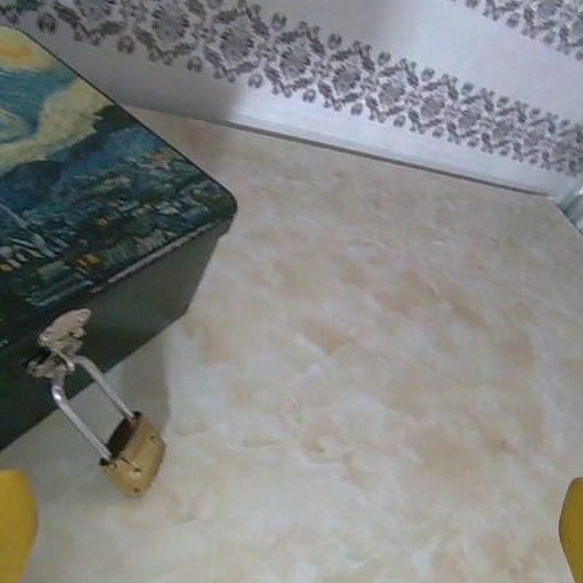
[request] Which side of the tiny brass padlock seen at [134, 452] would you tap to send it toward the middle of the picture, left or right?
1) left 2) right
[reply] 1)
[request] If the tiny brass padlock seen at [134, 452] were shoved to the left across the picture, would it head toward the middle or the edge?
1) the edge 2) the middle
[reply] 1)
